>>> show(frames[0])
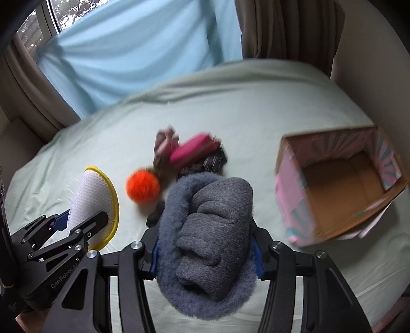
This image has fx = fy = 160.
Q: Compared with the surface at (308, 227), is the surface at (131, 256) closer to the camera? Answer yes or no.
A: yes
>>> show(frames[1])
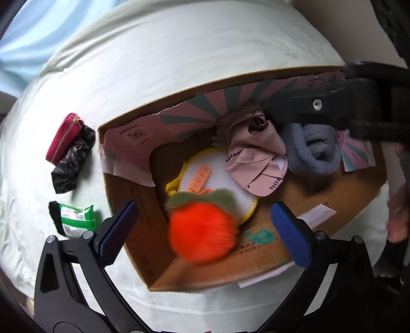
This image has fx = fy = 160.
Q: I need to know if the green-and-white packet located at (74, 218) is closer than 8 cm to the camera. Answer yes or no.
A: no
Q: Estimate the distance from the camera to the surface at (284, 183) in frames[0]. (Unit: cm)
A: approx. 21.6 cm
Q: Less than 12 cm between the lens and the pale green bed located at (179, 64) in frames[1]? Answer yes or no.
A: no
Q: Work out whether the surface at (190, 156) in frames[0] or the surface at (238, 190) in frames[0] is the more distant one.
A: the surface at (190, 156) in frames[0]
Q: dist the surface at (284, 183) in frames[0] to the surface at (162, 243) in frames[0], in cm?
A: approx. 19.8 cm
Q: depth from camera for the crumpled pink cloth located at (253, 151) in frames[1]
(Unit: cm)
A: approx. 15.9 cm
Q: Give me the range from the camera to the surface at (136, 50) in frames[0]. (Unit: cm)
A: approx. 56.2 cm
